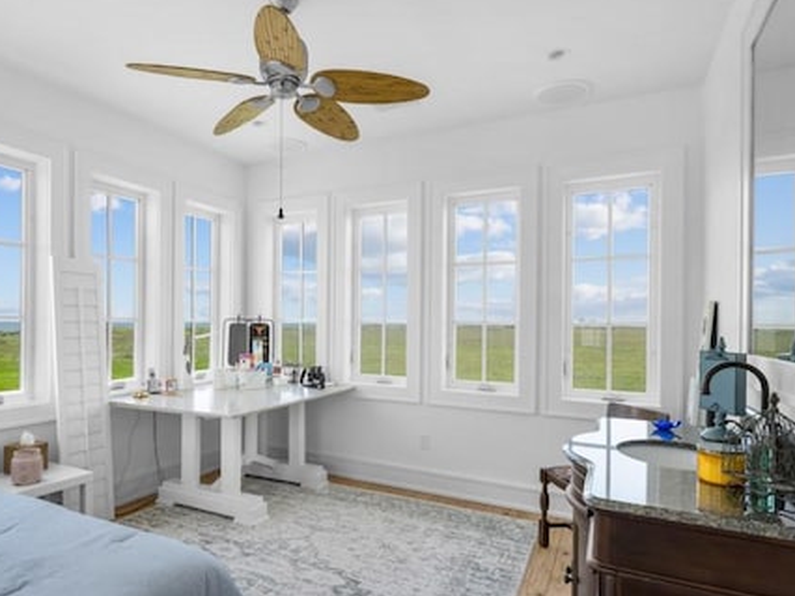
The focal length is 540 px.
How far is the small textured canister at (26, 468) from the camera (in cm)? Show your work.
Edge pixels: (27, 447), (27, 486)
True size ≈ 20.8 cm
Size in the image = 486 − 447 = 39 px
Depth = focal length × true size / size in the image = 540 × 20.8 / 39 = 288.0 cm
